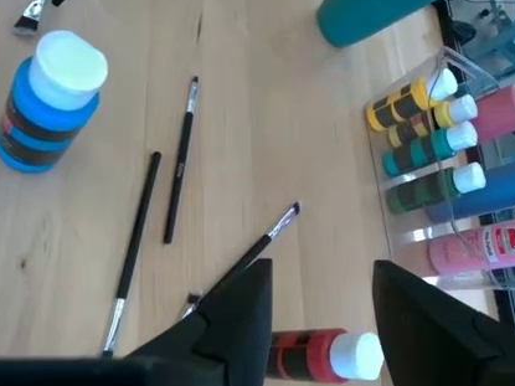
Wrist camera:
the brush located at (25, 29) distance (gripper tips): 0.257m
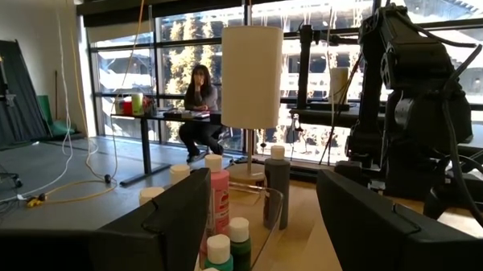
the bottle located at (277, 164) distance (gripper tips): 0.382m
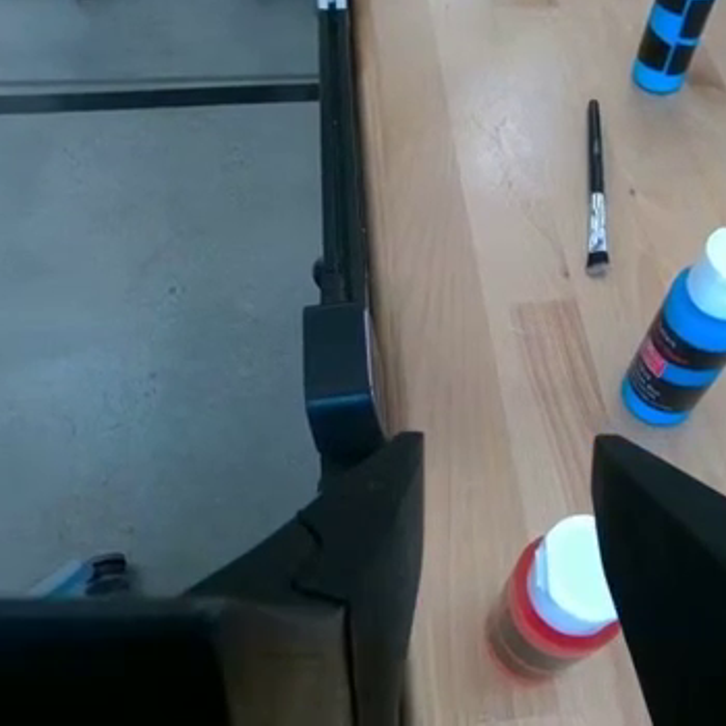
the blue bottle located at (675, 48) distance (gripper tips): 0.379m
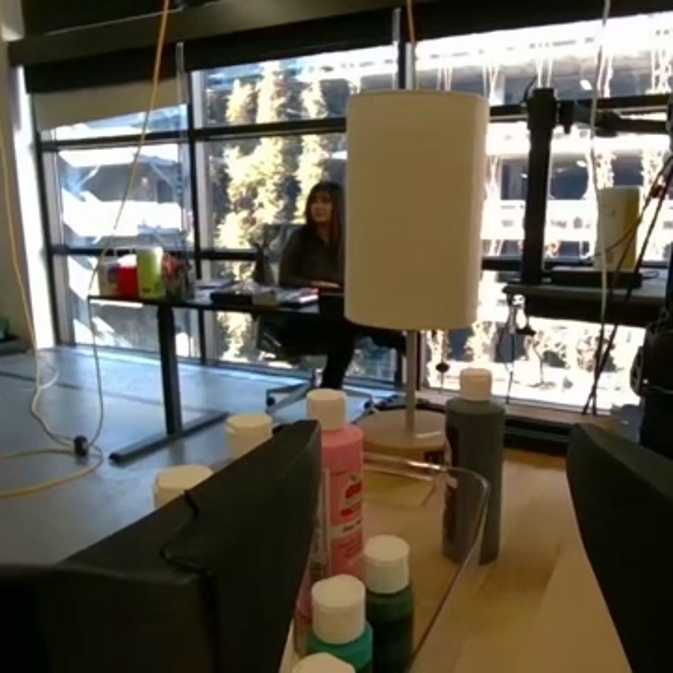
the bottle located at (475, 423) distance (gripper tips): 0.382m
